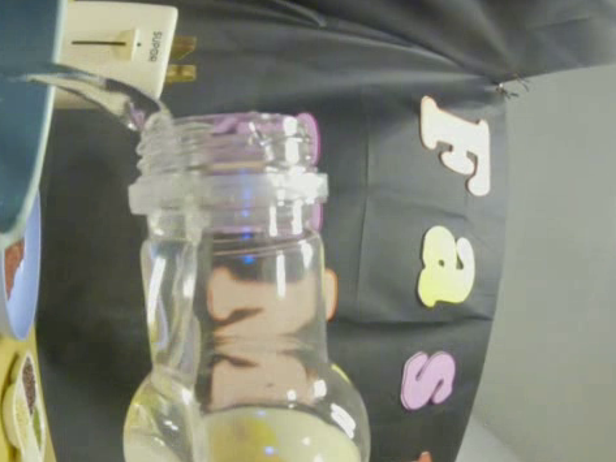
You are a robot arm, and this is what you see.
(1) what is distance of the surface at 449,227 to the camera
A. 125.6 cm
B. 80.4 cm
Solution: A
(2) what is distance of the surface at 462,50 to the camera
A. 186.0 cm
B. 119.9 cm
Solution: B
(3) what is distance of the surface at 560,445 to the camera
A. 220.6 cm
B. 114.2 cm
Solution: B
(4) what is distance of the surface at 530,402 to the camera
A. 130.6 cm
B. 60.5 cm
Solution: A
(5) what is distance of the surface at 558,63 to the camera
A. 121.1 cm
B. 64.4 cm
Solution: A
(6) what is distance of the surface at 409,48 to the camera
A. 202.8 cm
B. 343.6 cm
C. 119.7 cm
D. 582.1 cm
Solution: C
